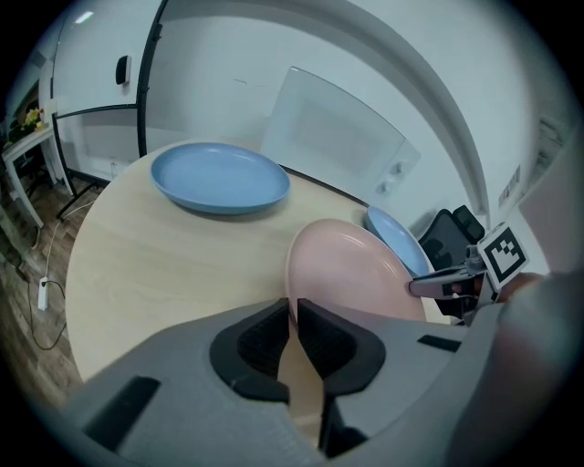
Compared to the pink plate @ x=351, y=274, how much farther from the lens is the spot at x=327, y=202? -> 156 millimetres.
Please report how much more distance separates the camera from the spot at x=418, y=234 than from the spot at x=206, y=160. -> 894 millimetres.
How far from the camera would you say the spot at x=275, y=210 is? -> 238 millimetres.
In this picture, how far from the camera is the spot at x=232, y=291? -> 124 millimetres.
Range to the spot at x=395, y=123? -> 535 millimetres.
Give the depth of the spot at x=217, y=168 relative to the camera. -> 247 millimetres.
